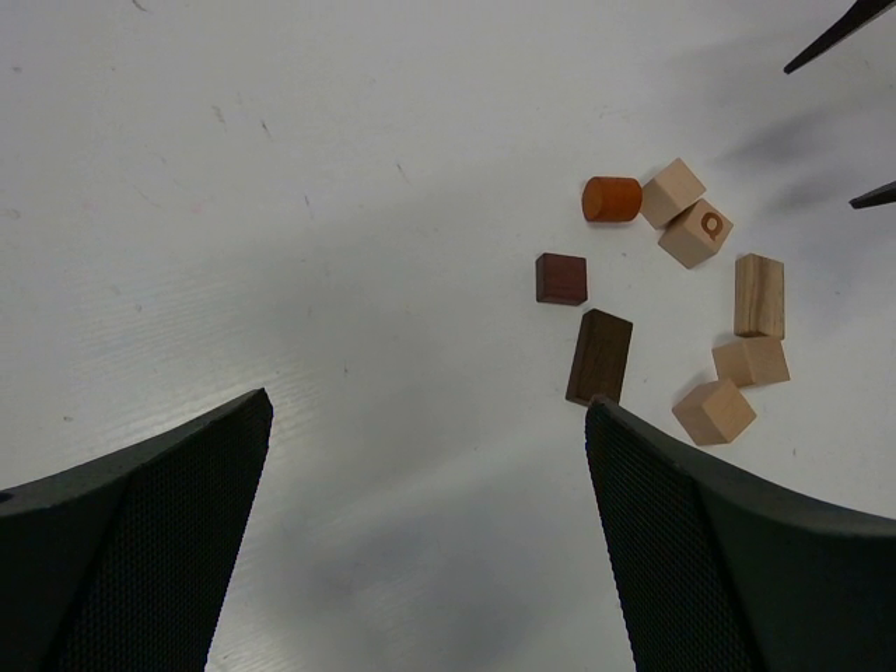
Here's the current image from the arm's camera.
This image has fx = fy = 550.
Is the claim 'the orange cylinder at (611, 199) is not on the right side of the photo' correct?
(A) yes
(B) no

B

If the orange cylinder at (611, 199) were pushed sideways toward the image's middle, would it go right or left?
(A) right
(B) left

B

